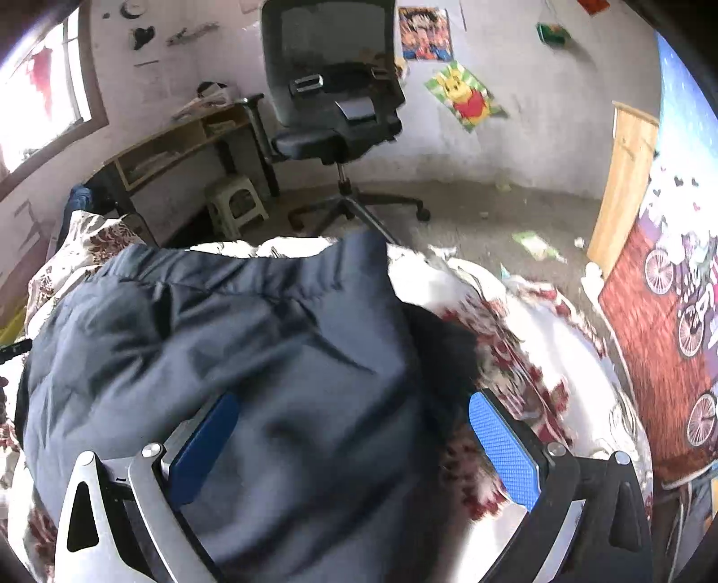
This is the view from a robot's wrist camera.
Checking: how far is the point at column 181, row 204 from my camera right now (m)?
~1.278 m

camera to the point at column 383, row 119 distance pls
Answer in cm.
~70.3 cm

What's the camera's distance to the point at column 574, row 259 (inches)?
~34.7 in

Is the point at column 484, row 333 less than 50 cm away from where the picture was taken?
yes

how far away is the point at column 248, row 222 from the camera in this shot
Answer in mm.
~1442 mm

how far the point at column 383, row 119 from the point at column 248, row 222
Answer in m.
~1.021 m

